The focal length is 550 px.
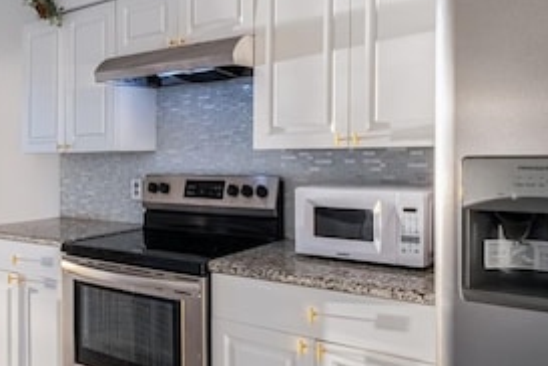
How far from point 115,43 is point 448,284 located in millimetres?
1998

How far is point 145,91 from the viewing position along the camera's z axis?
2.91 m

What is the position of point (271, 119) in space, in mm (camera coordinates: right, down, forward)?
(-36, -268, 2357)

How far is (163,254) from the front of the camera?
2149 mm

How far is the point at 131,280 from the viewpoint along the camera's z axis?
7.17 feet

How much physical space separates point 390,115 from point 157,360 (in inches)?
51.4

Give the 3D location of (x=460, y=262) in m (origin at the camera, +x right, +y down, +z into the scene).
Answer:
(0.43, 0.19, 1.52)

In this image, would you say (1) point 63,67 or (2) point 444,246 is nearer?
(2) point 444,246

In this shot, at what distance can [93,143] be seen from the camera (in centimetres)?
283

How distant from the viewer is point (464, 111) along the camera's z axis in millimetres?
1503

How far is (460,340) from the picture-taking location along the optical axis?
1525 mm

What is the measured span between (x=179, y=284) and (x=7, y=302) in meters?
1.28

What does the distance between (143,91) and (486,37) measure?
6.12ft

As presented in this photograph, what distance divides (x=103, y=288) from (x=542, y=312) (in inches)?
62.3

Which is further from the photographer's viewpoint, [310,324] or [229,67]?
[229,67]

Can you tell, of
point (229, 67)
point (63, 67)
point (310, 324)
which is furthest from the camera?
point (63, 67)

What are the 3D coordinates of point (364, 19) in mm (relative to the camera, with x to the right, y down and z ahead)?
(303, -615, 2178)

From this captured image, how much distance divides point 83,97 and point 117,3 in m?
0.54

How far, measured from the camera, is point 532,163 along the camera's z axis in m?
1.45

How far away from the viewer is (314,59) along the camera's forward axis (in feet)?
7.47

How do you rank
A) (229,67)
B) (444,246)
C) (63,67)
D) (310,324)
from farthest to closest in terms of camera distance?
(63,67) > (229,67) > (310,324) > (444,246)

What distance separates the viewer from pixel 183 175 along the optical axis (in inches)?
111
